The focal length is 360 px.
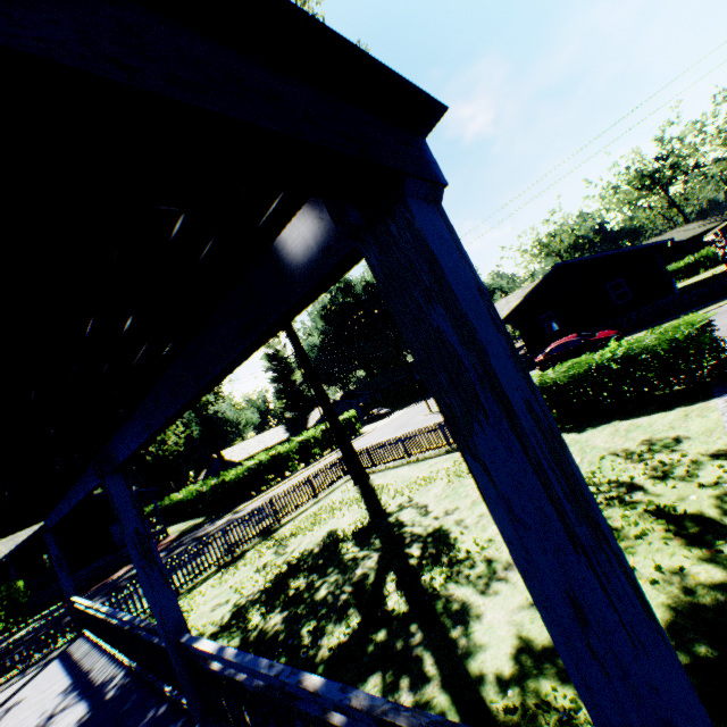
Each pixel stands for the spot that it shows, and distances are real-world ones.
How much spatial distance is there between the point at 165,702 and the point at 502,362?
705 cm

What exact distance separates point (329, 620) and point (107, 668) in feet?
15.1

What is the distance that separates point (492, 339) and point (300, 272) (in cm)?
92

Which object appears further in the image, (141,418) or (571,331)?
(571,331)

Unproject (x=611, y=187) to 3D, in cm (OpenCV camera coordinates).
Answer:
(4498, -3181, 6588)

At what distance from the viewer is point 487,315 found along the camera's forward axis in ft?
3.88

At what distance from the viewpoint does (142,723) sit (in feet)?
16.1

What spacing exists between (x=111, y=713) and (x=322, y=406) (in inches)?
519

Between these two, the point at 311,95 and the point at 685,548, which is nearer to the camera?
the point at 311,95

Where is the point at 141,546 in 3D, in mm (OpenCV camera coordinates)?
(-2675, 2210, 4379)

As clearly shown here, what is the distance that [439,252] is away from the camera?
1115 mm

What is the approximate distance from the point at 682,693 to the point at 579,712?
3.69 metres

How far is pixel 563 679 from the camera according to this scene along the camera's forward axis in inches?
155

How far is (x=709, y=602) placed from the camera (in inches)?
158

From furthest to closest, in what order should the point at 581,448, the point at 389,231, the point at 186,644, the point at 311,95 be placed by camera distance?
1. the point at 581,448
2. the point at 186,644
3. the point at 389,231
4. the point at 311,95

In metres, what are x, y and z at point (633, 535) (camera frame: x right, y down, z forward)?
(4.08, 2.60, 5.50)

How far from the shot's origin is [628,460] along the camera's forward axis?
25.9ft

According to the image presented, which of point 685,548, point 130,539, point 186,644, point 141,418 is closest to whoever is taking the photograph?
point 141,418

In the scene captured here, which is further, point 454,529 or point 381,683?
point 454,529

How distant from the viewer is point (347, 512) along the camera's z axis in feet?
46.1

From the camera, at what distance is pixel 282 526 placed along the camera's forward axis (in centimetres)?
1681

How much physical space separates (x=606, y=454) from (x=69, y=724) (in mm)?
11428

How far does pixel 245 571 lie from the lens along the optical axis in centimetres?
1275
